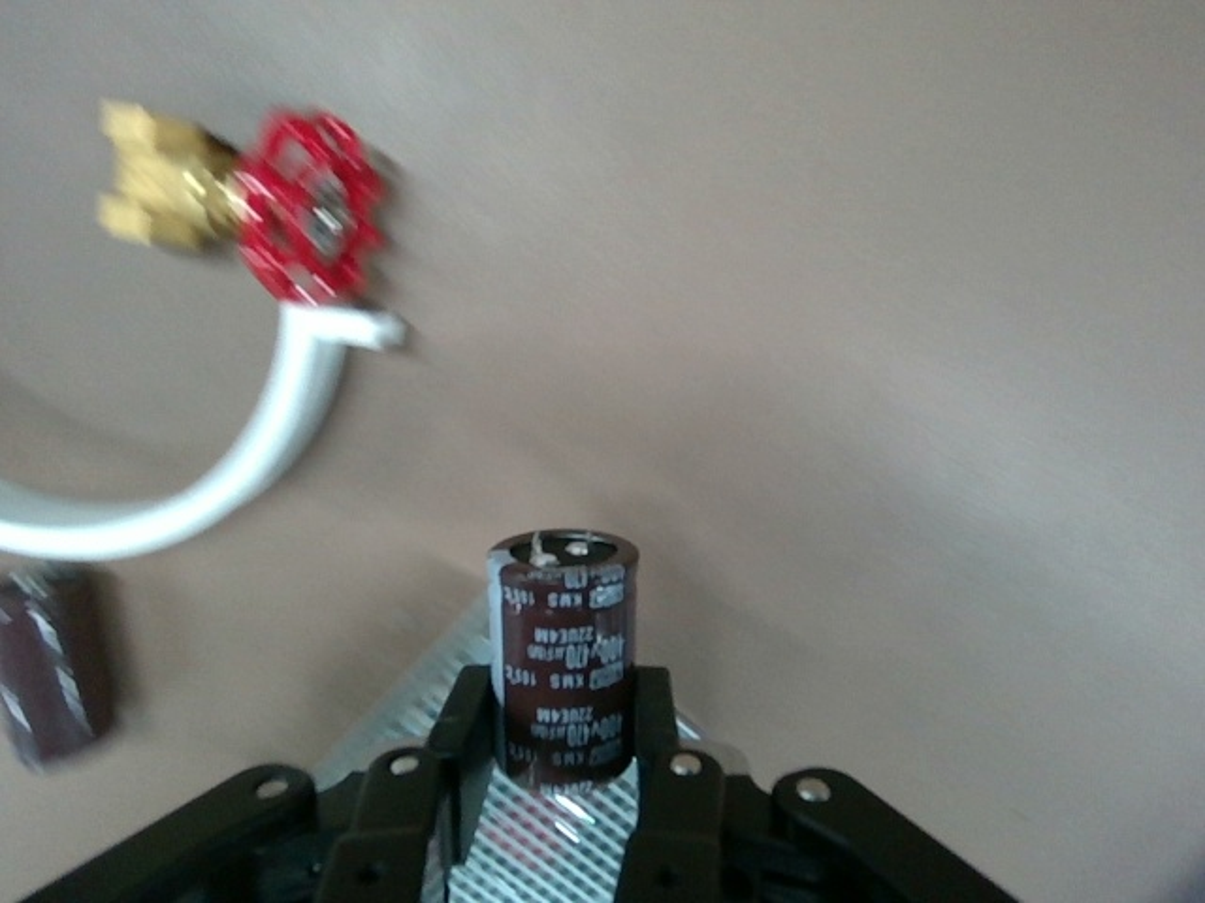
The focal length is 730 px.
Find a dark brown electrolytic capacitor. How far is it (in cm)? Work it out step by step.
Location: (560, 651)
Opposite edges: (562, 529), (562, 787)
Size in pixels = 787 - 529 = 258 px
Physical size ≈ 4.9 cm
Depth = focal length × physical size / size in pixels = 730 × 4.9 / 258 = 13.9 cm
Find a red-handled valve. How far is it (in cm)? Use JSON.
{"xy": [311, 204], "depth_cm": 19.2}
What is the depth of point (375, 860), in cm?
8.8
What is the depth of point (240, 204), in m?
0.184
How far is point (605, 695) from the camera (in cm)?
13.7
